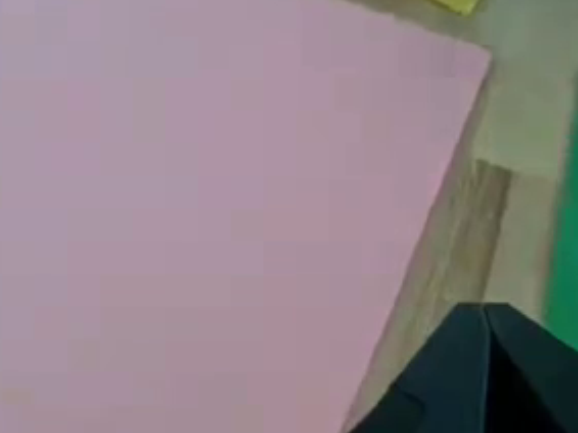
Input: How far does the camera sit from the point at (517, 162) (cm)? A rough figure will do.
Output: 26
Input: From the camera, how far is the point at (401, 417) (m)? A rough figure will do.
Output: 0.07
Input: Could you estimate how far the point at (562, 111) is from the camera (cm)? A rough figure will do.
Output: 28
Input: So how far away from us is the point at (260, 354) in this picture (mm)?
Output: 211
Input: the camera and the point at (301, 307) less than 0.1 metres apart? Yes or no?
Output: No
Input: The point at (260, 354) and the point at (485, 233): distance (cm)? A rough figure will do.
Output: 9
